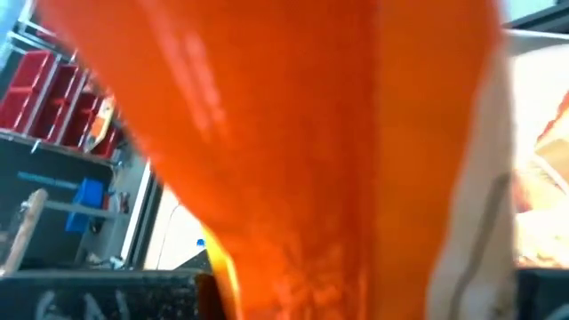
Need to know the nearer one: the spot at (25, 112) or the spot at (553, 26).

Pretty sure it's the spot at (553, 26).

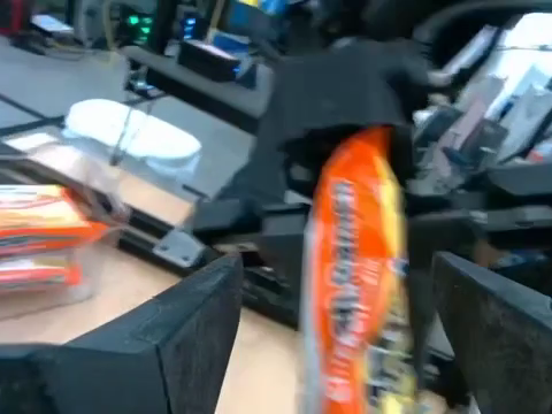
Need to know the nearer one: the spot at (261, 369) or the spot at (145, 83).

Pretty sure it's the spot at (261, 369).

